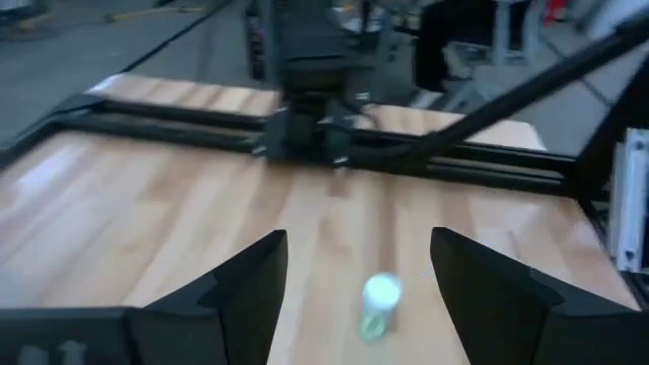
Prompt: Tell me how far the end effector's fingertips are from the white-capped bottle at (378, 303).
(1) 61 cm
(2) 15 cm
(3) 30 cm
Response: (2)

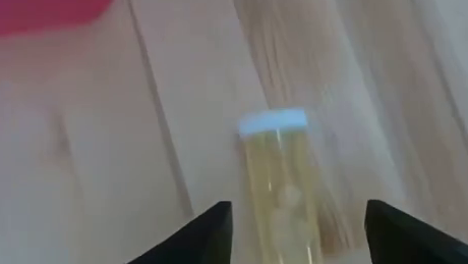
Prompt: Tell me how far the end effector's fingertips are from the white cap at (273, 123).
(1) 5 cm
(2) 6 cm
(3) 13 cm
(4) 9 cm
Response: (1)

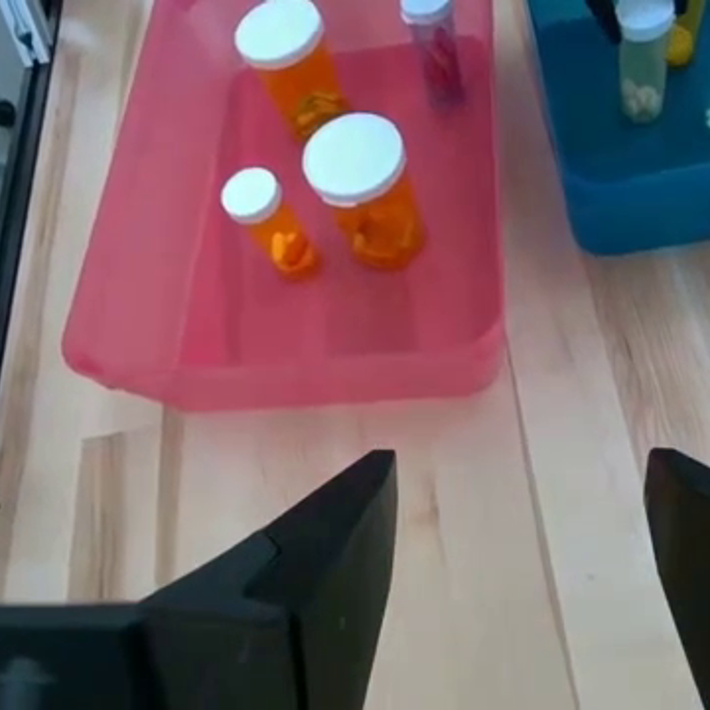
Prompt: Tell me how far the end effector's fingertips are from the teal bin at (677, 206).
(1) 10 cm
(2) 5 cm
(3) 2 cm
(4) 21 cm
Response: (4)

